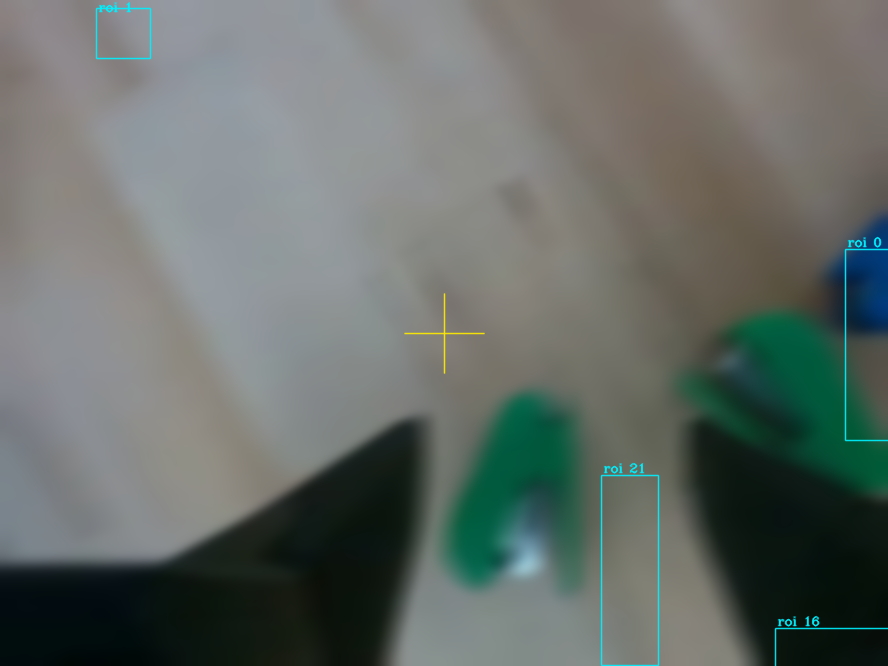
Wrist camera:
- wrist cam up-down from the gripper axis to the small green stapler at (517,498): Down 1.5 cm.
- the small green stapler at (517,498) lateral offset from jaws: Left 0.8 cm.
